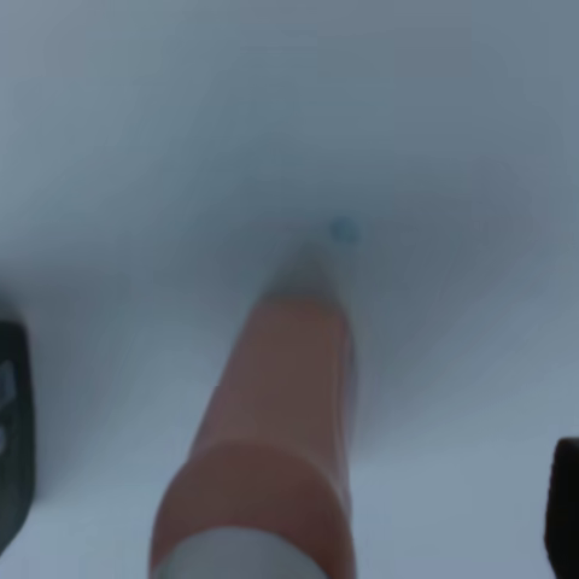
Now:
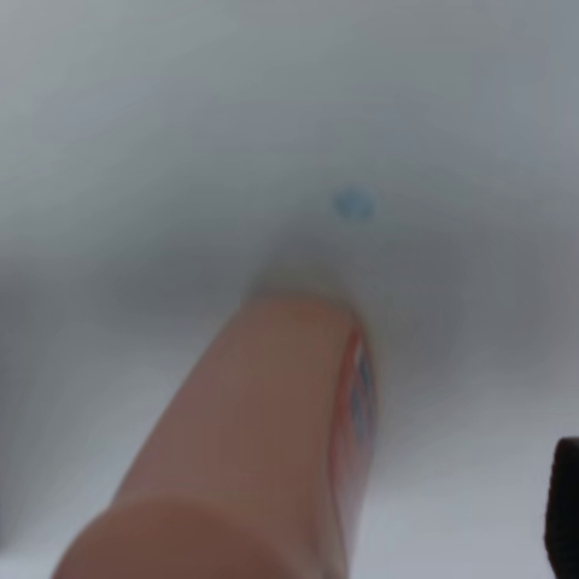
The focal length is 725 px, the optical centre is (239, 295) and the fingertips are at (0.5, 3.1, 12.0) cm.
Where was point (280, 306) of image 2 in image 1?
[285, 306]
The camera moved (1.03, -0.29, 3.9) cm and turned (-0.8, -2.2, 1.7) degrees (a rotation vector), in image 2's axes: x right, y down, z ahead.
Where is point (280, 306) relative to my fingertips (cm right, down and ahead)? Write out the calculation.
In image 1: (285, 306)
Lens distortion: small
Without the rotation = (285, 306) rotated by (0.8, 2.2, -1.7) degrees = (313, 294)
Parallax in x = 313 - 280 = 33 px
Pixels from centre = 313 - 239 = 74 px
Depth = (focal length * move right - pixels from centre * move ahead) / parallax = (725 * 1.03 - 74 * 3.9) / 33 = (746.75 - 288.6) / 33 = 458.15 / 33 = 13.9 cm
Right of the camera = (x - centre x) * depth / focal length = (280 - 239) * 13.9 / 725 = 0.8 cm
Down from the camera = (y - centre y) * depth / focal length = (306 - 295) * 13.9 / 725 = 0.2 cm
From the fingertips = (right, down, depth) - fingertips = (0.8, 0.2, 13.9) - (0.5, 3.1, 12.0) = (0.3, -2.9, 1.9) cm
Between the fingers? no
